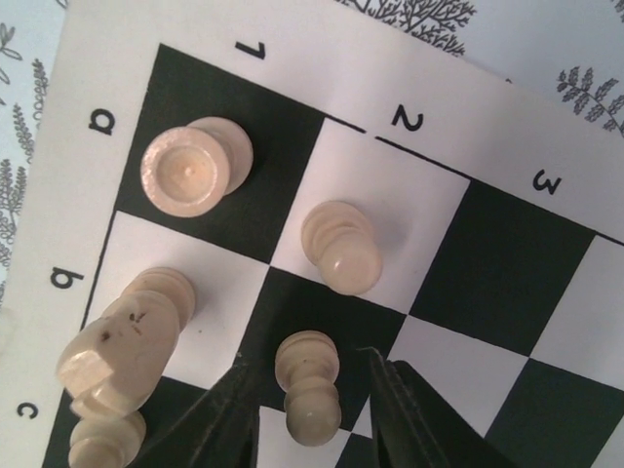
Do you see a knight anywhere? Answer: Yep
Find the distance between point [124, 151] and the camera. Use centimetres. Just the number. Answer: 9.1
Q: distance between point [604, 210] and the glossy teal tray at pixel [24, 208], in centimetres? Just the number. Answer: Not in view
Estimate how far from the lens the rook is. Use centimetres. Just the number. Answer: 6.5
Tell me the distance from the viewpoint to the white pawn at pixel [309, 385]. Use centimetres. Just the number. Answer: 8.6
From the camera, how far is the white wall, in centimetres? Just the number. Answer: Not in this picture
